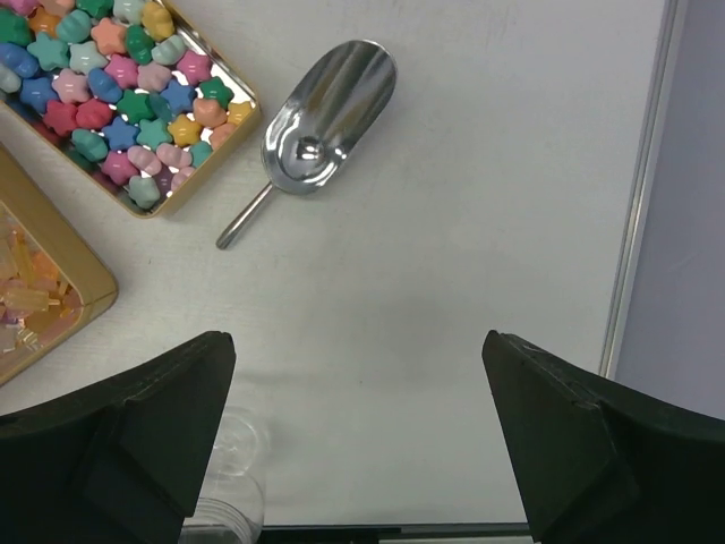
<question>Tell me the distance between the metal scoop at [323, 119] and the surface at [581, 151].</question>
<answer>22.9 centimeters</answer>
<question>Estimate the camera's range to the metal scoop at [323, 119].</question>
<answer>32.3 centimeters</answer>
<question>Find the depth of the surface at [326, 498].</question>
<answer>39.1 centimeters</answer>
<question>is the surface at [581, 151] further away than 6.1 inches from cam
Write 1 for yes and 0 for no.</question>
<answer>1</answer>
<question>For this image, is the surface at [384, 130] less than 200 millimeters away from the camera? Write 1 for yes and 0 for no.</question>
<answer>0</answer>
